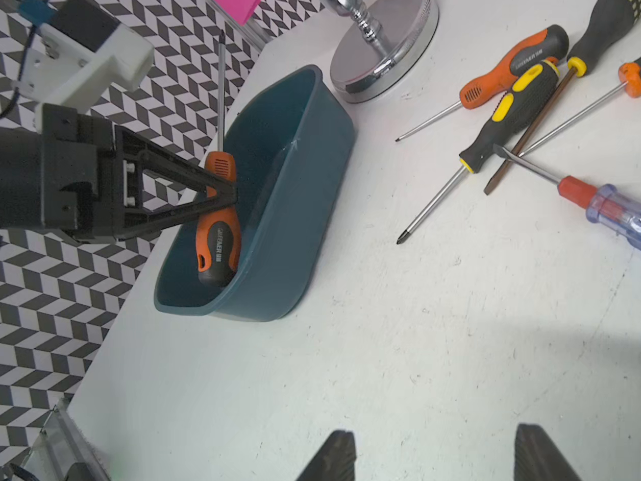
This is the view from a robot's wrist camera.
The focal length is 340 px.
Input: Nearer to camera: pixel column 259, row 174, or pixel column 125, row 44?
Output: Pixel column 125, row 44.
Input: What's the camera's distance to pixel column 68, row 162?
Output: Roughly 24.3cm.
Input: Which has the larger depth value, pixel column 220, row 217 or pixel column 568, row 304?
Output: Pixel column 220, row 217.
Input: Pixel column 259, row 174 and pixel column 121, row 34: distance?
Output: Roughly 18.1cm.
